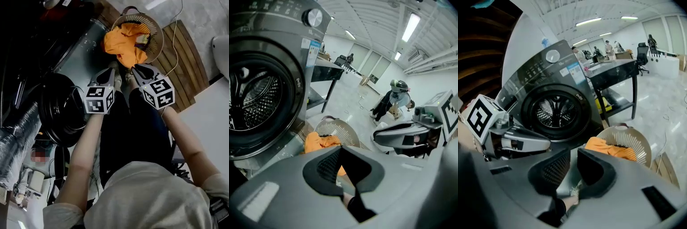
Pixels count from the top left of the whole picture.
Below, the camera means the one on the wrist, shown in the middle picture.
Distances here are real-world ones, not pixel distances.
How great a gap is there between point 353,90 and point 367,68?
9.578 ft

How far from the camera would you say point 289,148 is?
1.473 ft

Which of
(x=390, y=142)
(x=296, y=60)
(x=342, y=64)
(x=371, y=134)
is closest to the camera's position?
(x=390, y=142)

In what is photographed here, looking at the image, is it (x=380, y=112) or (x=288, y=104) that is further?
(x=380, y=112)

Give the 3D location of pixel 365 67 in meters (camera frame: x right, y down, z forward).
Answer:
(1.563, -3.315, 4.104)

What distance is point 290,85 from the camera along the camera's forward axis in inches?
8.83

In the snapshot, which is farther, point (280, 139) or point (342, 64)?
point (342, 64)

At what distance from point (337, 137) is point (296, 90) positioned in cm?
51.7

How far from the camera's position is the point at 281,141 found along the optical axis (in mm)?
359

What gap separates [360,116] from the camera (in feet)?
5.79

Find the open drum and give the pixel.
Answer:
(244, 99)

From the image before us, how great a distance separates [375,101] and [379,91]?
1.86 metres

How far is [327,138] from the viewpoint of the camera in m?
0.58

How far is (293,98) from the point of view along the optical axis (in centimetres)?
28.3

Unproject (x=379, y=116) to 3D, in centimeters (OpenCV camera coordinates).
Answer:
(95.4, 6.8, 169.6)

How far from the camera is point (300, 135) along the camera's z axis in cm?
57.3

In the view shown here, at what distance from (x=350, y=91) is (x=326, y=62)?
201.0 cm

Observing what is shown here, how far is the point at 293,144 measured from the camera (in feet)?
1.61
